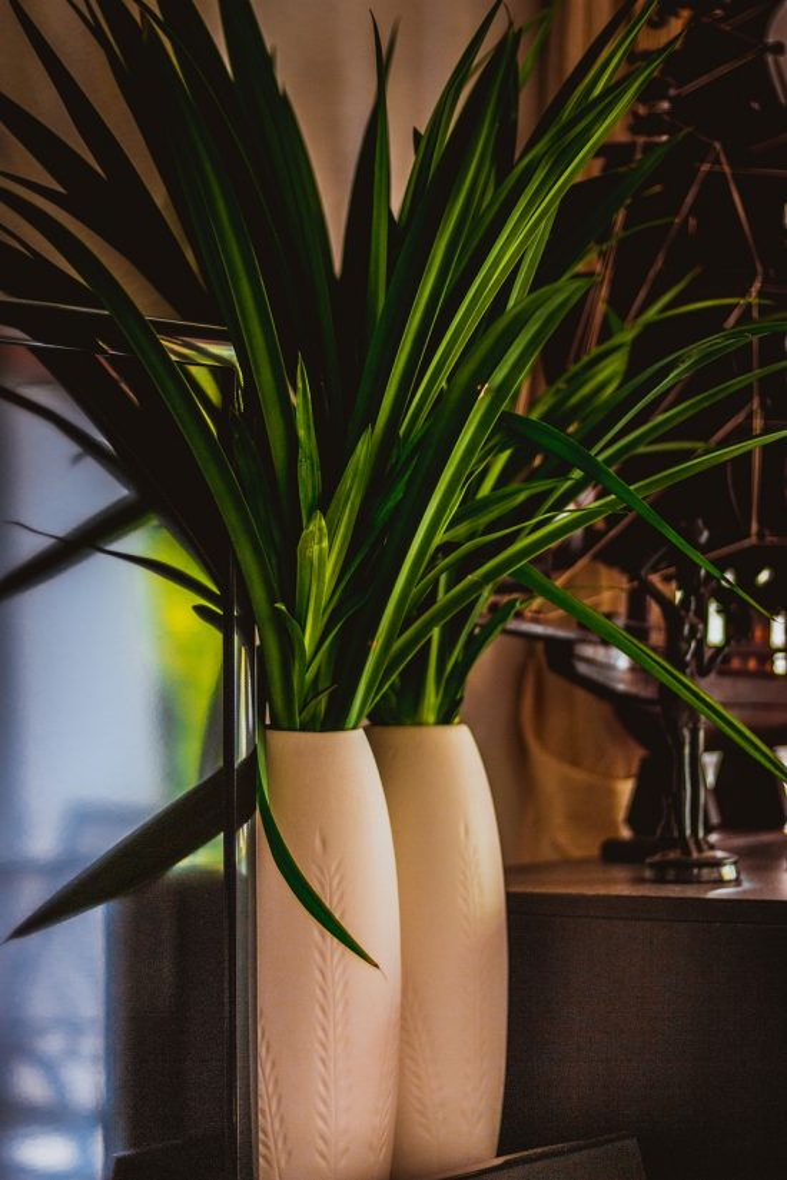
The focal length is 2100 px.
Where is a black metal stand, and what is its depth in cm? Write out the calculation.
Location: (686, 741)
Edge pixels: (688, 881), (694, 524)
Size in pixels = √((694 − 688)² + (881 − 524)²) = 357 px
Physical size ≈ 35.1 cm
Depth = focal length × physical size ÷ size in pixels = 2100 × 35.1 ÷ 357 = 206.5 cm
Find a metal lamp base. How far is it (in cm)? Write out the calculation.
Location: (693, 867)
Edge pixels: (646, 866), (737, 867)
Size in pixels = √((737 − 646)² + (867 − 866)²) = 91 px
Physical size ≈ 8.5 cm
Depth = focal length × physical size ÷ size in pixels = 2100 × 8.5 ÷ 91 = 196.2 cm
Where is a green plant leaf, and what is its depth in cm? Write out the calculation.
Location: (617, 488)
Edge pixels: (508, 416), (766, 614)
Size in pixels = √((766 − 508)² + (614 − 416)²) = 325 px
Physical size ≈ 22.2 cm
Depth = focal length × physical size ÷ size in pixels = 2100 × 22.2 ÷ 325 = 143.4 cm
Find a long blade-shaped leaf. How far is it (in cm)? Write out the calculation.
Location: (149, 848)
Edge pixels: (9, 937), (255, 768)
Size in pixels = √((255 − 9)² + (937 − 768)²) = 298 px
Physical size ≈ 19.1 cm
Depth = focal length × physical size ÷ size in pixels = 2100 × 19.1 ÷ 298 = 134.6 cm
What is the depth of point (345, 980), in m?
1.493
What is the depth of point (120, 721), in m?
1.331
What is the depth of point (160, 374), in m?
1.337
